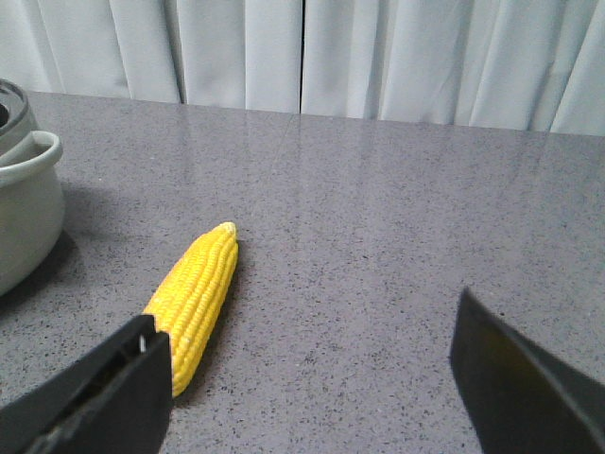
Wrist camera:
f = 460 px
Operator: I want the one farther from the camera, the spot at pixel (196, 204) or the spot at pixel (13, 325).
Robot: The spot at pixel (196, 204).
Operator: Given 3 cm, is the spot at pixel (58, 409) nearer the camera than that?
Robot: No.
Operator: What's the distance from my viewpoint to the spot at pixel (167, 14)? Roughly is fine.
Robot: Around 72 cm.
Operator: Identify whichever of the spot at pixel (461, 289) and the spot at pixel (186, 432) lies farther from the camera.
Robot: The spot at pixel (461, 289).
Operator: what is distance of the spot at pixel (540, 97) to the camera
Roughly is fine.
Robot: Around 71 cm.
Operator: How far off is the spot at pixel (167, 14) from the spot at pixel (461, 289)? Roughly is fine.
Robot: Around 60 cm.
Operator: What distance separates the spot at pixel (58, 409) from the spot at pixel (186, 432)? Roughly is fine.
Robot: Around 25 cm.
